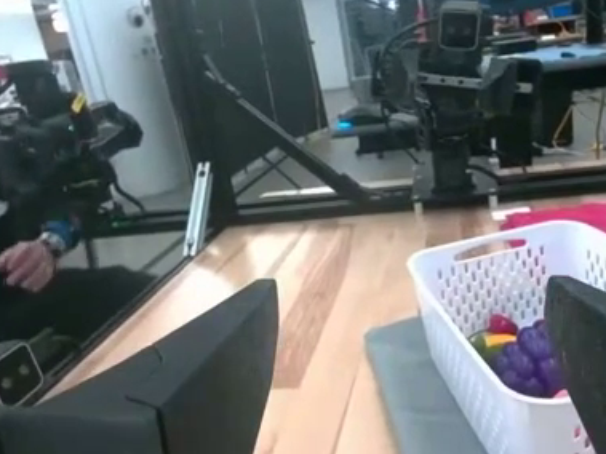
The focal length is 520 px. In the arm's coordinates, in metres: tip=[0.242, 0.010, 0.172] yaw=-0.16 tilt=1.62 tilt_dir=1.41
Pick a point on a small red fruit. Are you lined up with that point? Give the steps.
Small red fruit: pixel (499, 325)
Going straight down, the gripper lands: below the image
Offset right in the image ≈ 0.078 m
Offset up in the image ≈ 0.256 m
Image right, in the arm's axes = (cos(yaw), sin(yaw)) = (cos(-0.16), sin(-0.16)) = (0.987, -0.159)
Image up, in the arm's axes = (-sin(yaw), cos(yaw)) = (0.159, 0.987)
Move = offset right × image right + offset up × image up = 0.078 × (0.987, -0.159) + 0.256 × (0.159, 0.987) = (0.118, 0.240) m
New position = tip + move = (0.242, 0.010) + (0.118, 0.240) = (0.360, 0.250) m
Distance to move = √(0.118² + 0.240²) = 0.267 m
Lined up (within 0.02 m)? 0.267 ≥ 0.02, so no
